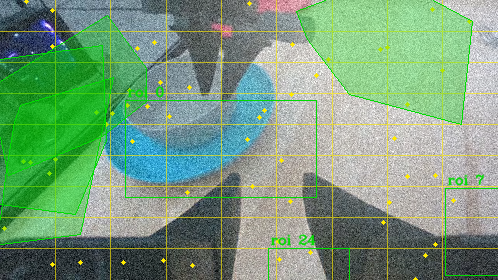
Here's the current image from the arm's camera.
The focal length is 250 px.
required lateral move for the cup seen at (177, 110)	Left
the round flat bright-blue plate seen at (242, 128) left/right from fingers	Left 2.3 centimetres
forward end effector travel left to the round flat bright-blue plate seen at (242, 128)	24.3 centimetres
